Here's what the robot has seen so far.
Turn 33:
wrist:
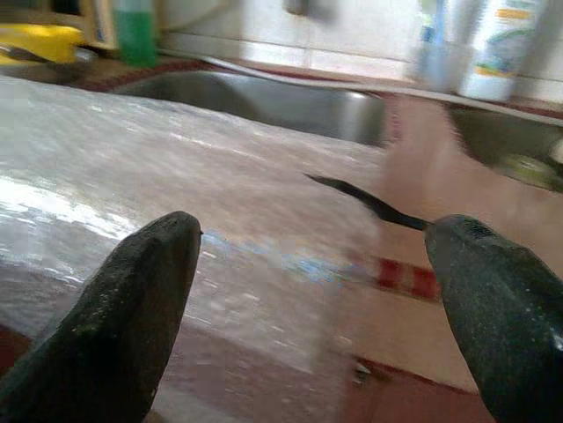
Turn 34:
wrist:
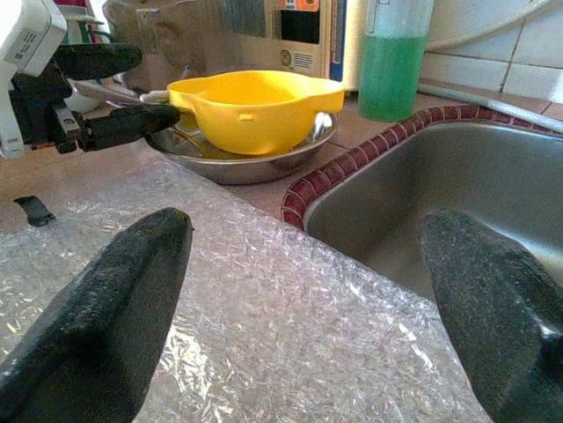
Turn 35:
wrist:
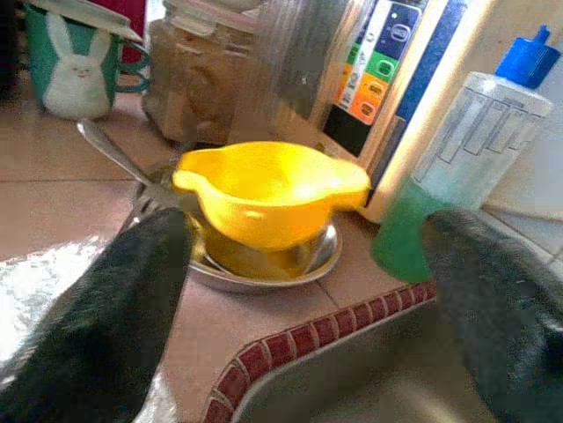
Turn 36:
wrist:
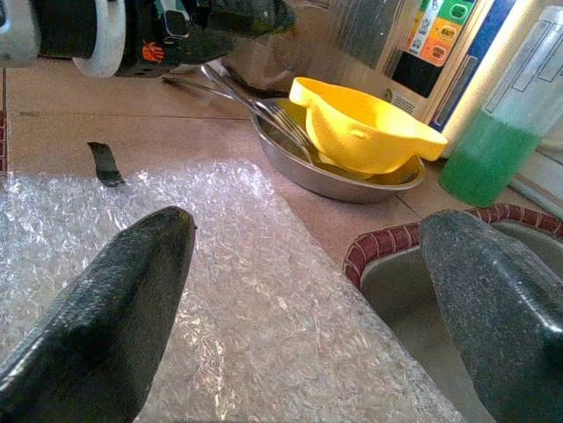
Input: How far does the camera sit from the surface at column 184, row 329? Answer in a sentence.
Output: The surface at column 184, row 329 is at a depth of 5.5 inches.
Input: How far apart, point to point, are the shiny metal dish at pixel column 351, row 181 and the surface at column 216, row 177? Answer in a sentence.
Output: The 3D distance between the shiny metal dish at pixel column 351, row 181 and the surface at column 216, row 177 comes to 3.8 inches.
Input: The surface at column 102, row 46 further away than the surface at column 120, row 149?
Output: No
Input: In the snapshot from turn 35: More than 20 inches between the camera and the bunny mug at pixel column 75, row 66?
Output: No
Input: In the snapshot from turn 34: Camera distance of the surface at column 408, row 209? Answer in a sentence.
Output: The photo places the surface at column 408, row 209 at a depth of 16.8 inches.
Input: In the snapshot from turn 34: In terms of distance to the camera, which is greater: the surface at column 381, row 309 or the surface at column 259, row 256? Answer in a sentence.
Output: When the surface at column 381, row 309 and the surface at column 259, row 256 are compared by camera distance, the farther is the surface at column 259, row 256.
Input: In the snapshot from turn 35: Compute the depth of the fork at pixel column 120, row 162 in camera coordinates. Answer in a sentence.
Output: The range from the camera to the fork at pixel column 120, row 162 is 10.1 inches.
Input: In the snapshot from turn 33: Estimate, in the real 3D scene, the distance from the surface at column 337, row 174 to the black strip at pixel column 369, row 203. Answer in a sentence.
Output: The actual distance between the surface at column 337, row 174 and the black strip at pixel column 369, row 203 is close to 1.4 inches.
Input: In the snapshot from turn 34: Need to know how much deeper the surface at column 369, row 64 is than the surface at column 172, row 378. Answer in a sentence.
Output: Taking the surface at column 172, row 378 as the reference, the surface at column 369, row 64 is farther away by 9.1 inches.
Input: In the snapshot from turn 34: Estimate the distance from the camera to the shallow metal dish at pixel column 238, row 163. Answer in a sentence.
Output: From the lens, the shallow metal dish at pixel column 238, row 163 is about 10.0 inches away.
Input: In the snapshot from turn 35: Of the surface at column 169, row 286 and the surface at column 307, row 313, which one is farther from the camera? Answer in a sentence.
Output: When the surface at column 307, row 313 and the surface at column 169, row 286 are compared by camera distance, the farther is the surface at column 307, row 313.
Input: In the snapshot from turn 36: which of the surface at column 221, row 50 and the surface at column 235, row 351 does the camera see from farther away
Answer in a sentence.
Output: Of the surface at column 221, row 50 and the surface at column 235, row 351, the more distant from the viewpoint is the surface at column 221, row 50.
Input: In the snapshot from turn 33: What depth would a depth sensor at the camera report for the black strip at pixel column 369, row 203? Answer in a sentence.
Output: In camera coordinates, the black strip at pixel column 369, row 203 has a depth of 9.5 inches.
